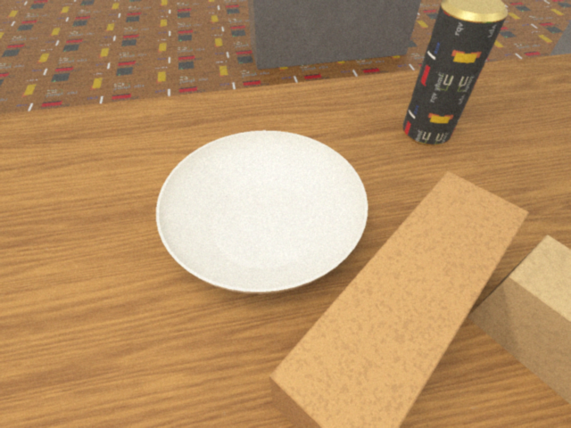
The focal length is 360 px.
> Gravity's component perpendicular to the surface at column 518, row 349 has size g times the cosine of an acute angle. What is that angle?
90°
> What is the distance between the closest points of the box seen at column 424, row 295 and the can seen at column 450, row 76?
109 mm
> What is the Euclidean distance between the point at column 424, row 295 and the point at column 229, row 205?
183 mm
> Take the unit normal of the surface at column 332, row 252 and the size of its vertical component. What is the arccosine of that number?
41°
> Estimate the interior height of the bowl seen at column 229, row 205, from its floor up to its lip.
35 mm
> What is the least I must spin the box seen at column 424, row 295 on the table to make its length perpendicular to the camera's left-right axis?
42°
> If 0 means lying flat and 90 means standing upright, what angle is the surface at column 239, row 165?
38°
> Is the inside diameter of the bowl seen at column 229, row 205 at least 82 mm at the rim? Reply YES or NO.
YES
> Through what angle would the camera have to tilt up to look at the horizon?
51°
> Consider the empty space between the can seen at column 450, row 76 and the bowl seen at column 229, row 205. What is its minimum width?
112 mm
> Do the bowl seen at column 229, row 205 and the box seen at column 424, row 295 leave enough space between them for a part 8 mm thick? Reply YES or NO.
YES
